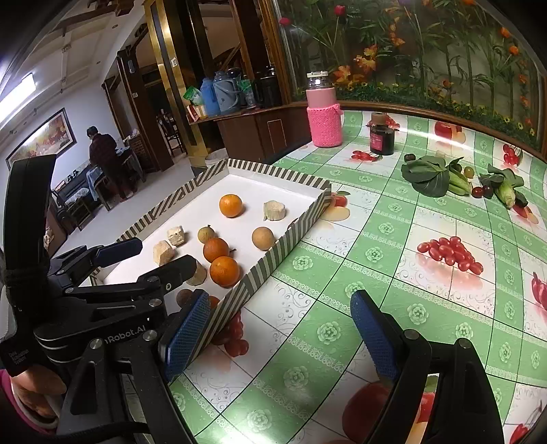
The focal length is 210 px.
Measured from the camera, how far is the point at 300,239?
0.826ft

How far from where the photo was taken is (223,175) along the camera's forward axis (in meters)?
0.39

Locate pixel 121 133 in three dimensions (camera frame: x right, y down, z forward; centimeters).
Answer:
(-342.3, -220.7, 320.8)

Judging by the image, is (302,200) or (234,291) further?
(302,200)

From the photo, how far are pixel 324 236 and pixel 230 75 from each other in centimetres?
163.1

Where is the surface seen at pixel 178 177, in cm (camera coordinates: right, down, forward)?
(-146.8, -84.2, 273.3)

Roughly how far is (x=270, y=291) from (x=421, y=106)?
1285 millimetres

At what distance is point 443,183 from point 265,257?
302 mm

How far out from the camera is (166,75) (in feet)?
4.76

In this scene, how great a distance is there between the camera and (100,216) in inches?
102.43

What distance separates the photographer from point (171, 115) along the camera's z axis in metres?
3.49

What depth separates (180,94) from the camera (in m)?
1.55

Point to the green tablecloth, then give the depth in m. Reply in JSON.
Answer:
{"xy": [393, 246], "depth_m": 0.220}

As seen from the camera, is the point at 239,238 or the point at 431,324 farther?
the point at 239,238

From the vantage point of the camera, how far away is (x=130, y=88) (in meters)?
2.09

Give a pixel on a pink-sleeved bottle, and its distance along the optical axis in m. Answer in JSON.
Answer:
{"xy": [323, 118], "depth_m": 0.410}

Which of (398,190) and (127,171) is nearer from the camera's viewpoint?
(398,190)

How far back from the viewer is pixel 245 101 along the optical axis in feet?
4.57

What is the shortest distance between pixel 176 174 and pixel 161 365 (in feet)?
11.00
